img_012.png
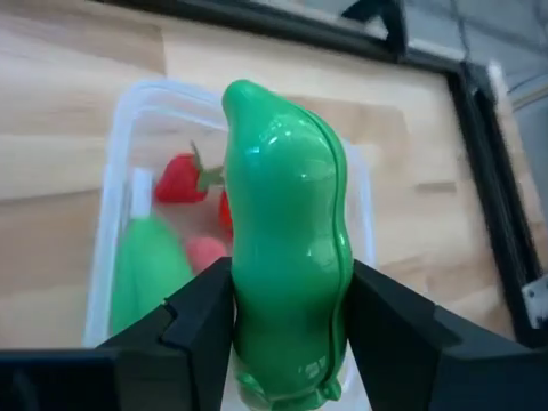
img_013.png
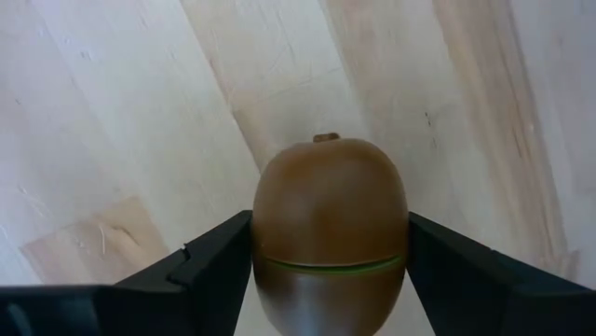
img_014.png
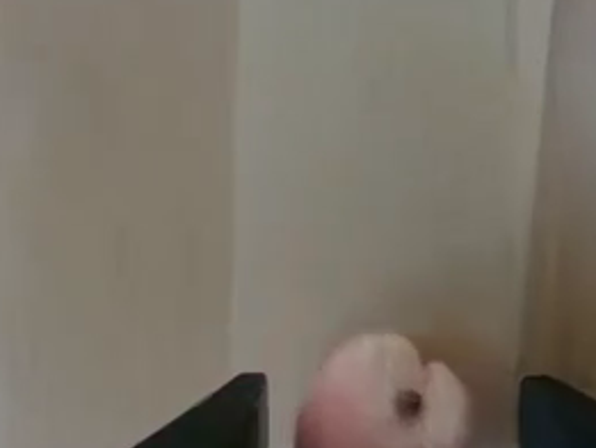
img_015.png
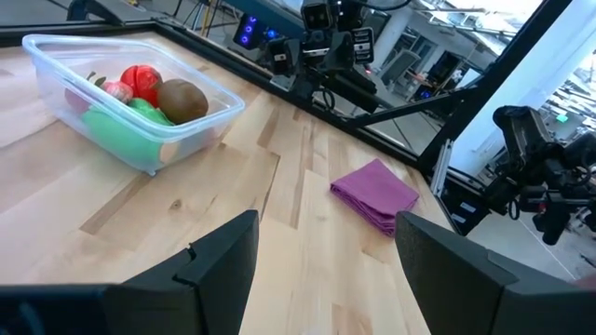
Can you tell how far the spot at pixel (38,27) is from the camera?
42.4 cm
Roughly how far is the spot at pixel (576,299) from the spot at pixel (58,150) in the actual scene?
35.7 cm
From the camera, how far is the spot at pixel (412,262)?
9.2 cm
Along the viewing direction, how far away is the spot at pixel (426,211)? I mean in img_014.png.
11.9 cm
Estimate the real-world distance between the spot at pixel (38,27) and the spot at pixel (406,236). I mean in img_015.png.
56.9 cm
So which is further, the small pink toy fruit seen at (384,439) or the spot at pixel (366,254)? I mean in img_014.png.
the spot at pixel (366,254)
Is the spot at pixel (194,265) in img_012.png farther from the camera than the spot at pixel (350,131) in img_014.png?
yes
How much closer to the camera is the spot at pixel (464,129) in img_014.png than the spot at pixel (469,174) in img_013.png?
3.8 cm
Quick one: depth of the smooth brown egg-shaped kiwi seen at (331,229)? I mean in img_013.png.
9.0 cm
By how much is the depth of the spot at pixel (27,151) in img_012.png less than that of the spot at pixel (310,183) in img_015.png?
24.0 cm
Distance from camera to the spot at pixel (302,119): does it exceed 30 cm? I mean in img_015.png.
yes
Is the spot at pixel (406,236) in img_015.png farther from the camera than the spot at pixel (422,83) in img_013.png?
no
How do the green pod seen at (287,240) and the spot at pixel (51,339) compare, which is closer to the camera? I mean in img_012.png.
the green pod seen at (287,240)
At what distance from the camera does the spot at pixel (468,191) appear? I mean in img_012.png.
55.4 cm
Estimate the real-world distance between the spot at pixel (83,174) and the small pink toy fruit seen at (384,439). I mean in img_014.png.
7.1 cm
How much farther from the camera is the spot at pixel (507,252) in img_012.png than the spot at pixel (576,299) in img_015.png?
49.2 cm
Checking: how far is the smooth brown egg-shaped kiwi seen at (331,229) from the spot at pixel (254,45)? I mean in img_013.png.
8.4 cm
